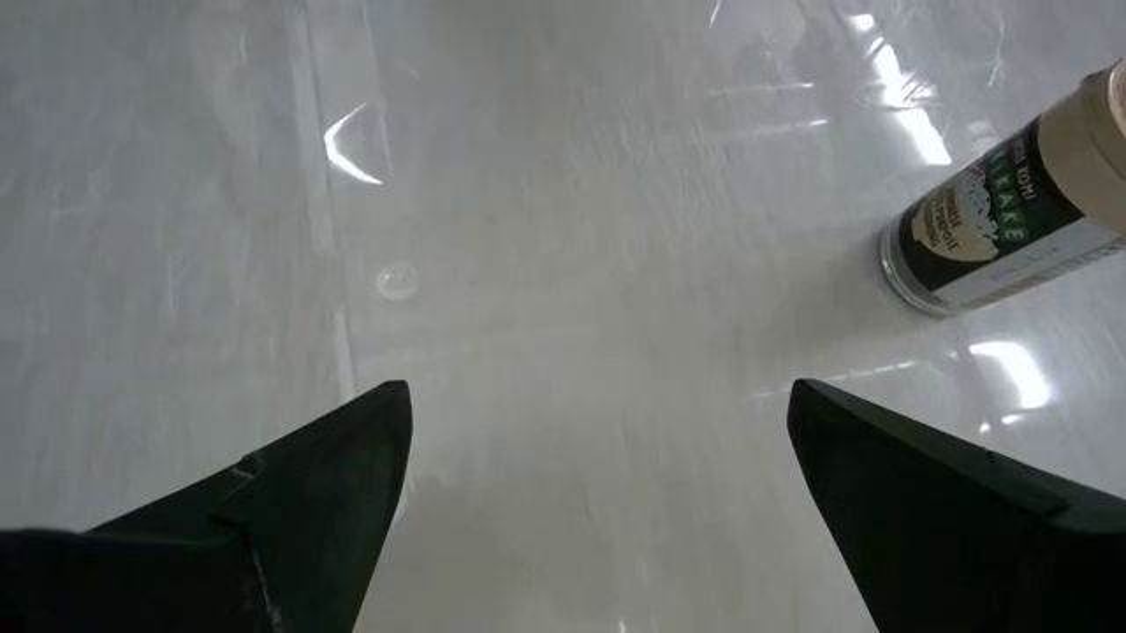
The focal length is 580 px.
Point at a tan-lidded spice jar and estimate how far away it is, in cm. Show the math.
Pixel: (1003, 194)
Opposite edges: (989, 149), (1075, 268)
Apparent span = sqrt((1075 - 989)^2 + (268 - 149)^2) = 147 px
Actual span: about 5.3 cm
Distance = focal length * actual span / apparent span = 580 * 5.3 / 147 = 20.9 cm
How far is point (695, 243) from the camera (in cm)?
26.5
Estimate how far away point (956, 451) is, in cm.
7.7
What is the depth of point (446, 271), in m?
0.240
